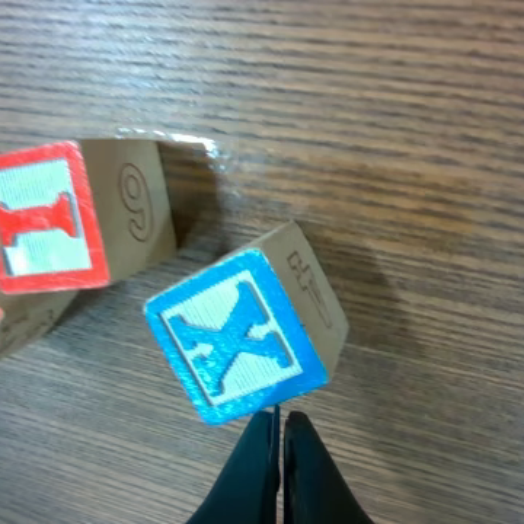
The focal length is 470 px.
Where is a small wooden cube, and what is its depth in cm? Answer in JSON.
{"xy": [248, 320], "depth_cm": 8.9}
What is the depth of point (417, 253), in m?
0.109
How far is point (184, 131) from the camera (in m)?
0.116
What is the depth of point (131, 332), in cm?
13.5
